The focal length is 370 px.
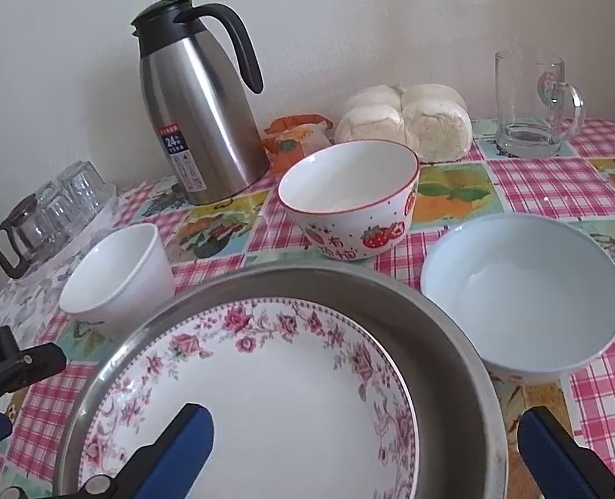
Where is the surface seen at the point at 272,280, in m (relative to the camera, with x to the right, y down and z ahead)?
(-0.021, 0.019, 0.224)

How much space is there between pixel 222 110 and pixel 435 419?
0.406 metres

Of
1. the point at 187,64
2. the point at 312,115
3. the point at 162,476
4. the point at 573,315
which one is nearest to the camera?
the point at 162,476

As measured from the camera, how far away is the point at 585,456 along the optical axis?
6.0 cm

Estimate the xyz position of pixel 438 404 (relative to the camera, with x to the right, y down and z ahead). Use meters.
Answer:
(0.053, 0.064, 0.134)

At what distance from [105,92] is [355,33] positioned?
45.2 centimetres

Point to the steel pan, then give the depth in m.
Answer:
(450, 355), 0.145 m

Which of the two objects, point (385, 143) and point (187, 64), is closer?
point (385, 143)

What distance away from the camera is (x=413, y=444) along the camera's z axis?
0.117m

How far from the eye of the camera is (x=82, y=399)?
184 millimetres

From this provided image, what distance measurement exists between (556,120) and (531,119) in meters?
0.031

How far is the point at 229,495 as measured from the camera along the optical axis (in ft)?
0.488

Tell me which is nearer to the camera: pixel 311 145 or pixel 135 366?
pixel 135 366

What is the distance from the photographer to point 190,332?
213mm

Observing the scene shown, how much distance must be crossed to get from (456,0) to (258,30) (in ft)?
0.927

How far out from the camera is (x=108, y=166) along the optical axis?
0.662 meters

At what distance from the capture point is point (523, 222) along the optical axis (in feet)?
0.657

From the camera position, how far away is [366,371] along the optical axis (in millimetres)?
163
